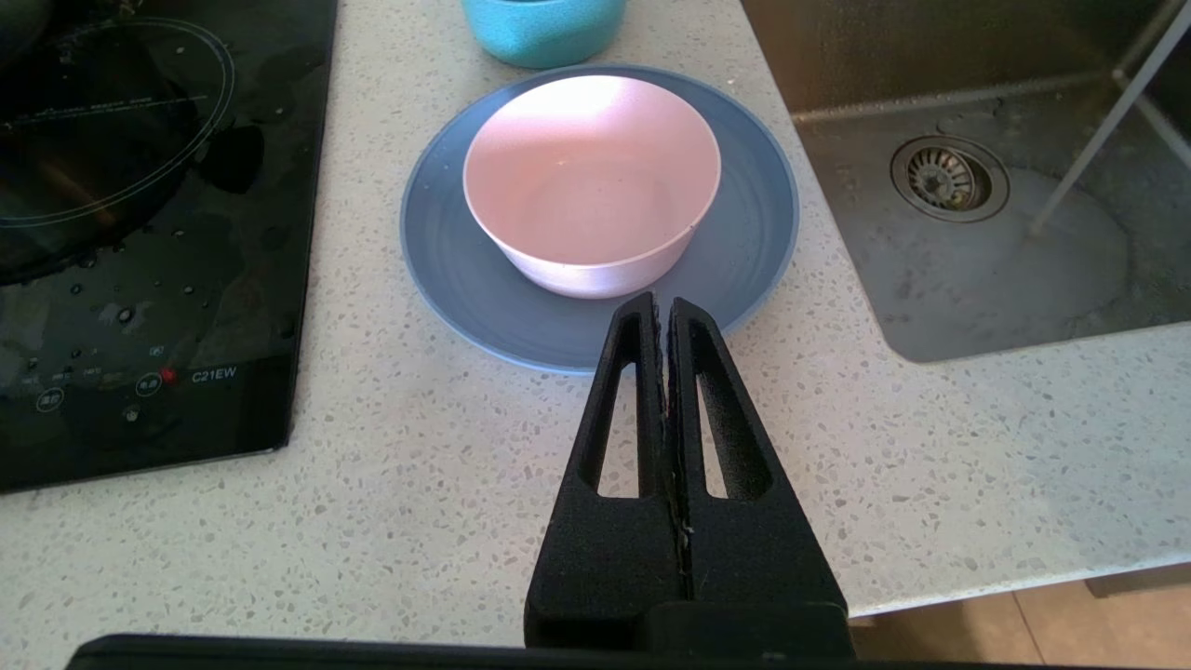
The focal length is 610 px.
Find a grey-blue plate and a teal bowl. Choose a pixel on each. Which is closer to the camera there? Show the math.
Grey-blue plate: pixel (543, 328), depth ~ 26.7 cm
Teal bowl: pixel (540, 33), depth ~ 35.3 cm
Comparison: 26.7 < 35.3
Closer: grey-blue plate
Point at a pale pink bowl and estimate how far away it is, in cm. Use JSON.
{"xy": [593, 154], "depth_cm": 30.7}
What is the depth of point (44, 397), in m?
0.28
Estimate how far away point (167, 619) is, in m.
0.23
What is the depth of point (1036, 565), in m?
0.23
